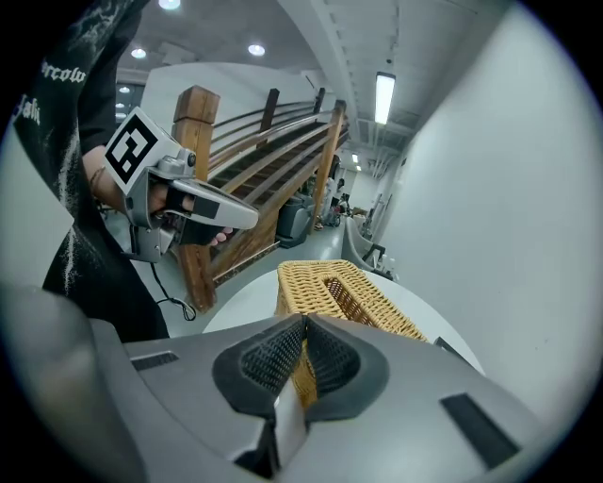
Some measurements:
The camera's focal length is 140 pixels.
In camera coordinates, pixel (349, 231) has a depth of 817mm.
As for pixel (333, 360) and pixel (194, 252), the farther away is pixel (194, 252).
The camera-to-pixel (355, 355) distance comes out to 55mm.
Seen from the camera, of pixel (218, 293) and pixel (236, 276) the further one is pixel (236, 276).
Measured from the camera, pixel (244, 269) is 1453mm away.
